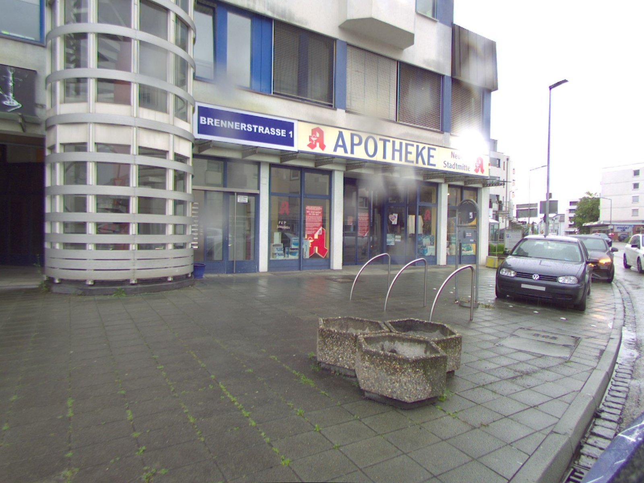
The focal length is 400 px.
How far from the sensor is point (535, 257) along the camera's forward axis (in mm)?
8687

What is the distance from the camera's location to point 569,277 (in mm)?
8091

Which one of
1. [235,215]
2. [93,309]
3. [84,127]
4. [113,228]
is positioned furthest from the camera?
[235,215]

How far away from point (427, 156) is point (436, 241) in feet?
10.3

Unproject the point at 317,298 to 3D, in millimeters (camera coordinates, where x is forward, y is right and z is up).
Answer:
(7645, -86, -1051)

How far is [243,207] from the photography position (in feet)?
41.2

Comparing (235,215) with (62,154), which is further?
(235,215)

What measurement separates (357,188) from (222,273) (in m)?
9.20

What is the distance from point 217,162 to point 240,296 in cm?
539

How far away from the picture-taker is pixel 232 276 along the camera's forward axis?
33.3ft

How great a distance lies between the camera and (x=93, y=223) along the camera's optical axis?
23.6 ft

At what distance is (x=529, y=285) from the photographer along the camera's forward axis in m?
8.26

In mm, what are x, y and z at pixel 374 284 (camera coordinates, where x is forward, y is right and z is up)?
(9823, 1284, -1009)

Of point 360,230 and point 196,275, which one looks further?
point 360,230

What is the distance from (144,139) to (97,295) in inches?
114

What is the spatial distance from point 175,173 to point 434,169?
935 cm

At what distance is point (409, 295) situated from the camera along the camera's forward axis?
848 cm

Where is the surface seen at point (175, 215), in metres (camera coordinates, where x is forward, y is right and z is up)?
(7.98, -2.97, 0.50)

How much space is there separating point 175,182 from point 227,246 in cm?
211

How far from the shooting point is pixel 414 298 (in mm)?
8095

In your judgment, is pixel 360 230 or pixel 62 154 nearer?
pixel 62 154

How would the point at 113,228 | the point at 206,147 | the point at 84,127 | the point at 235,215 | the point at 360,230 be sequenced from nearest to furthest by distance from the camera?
the point at 84,127 → the point at 113,228 → the point at 206,147 → the point at 235,215 → the point at 360,230

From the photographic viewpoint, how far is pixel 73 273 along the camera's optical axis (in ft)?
23.5
